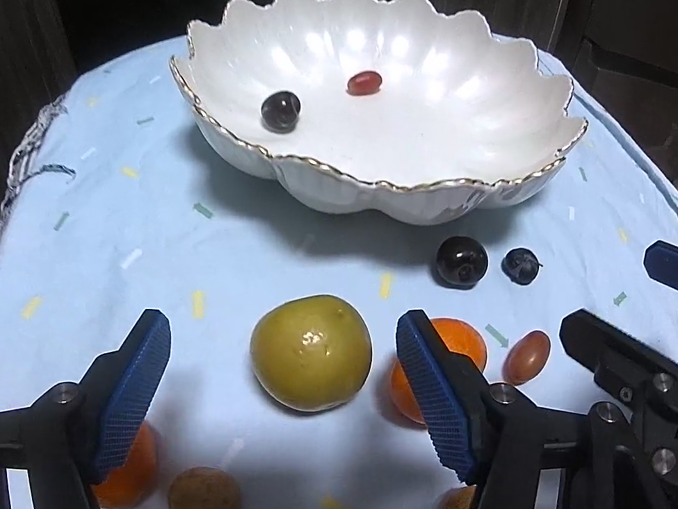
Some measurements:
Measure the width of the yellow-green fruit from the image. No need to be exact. around 4 centimeters
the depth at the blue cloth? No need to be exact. around 22 centimeters
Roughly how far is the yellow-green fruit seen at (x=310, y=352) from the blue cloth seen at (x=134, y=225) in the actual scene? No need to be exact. around 14 centimeters
